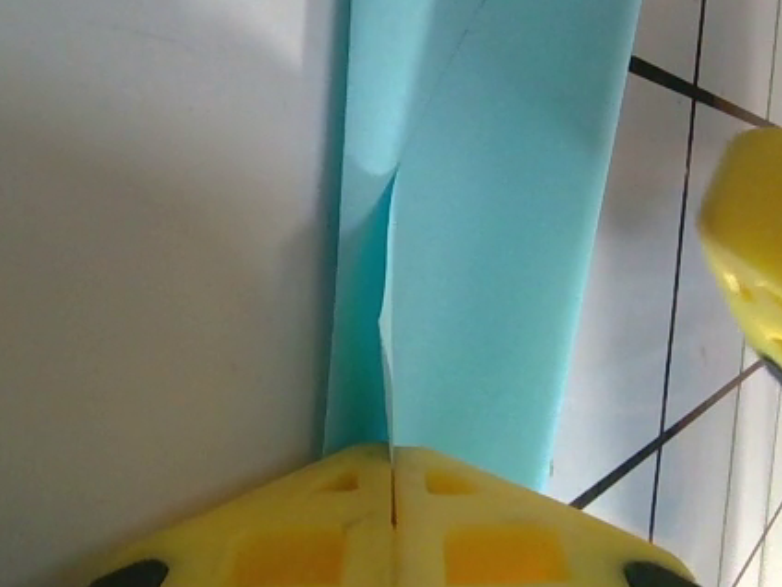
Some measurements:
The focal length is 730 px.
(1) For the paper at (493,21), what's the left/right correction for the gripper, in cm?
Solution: 1.6cm right
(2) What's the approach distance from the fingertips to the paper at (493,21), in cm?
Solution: 4.0cm
